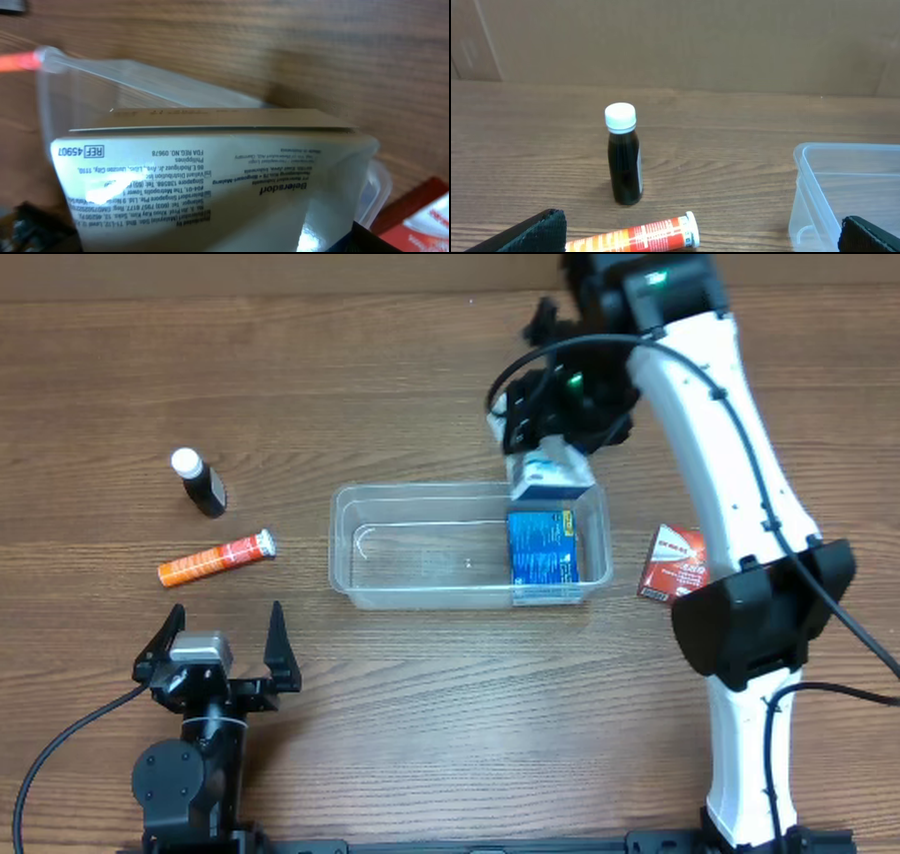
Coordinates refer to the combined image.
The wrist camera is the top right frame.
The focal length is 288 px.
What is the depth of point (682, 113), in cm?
52.6
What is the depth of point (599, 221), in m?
0.304
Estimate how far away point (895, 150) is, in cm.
26.3
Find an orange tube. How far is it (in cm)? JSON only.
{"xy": [630, 240], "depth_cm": 25.4}
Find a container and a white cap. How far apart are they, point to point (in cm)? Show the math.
Container: at (813, 195), depth ≈ 21.1 cm
White cap: at (621, 118), depth ≈ 28.0 cm
Difference in the image plane ≈ 17.1 cm
Depth difference = 28.0 - 21.1 = 6.9 cm
Total distance = √(difference in the image plane² + depth difference²) = √(17.1² + 6.9²) = 18.4 cm
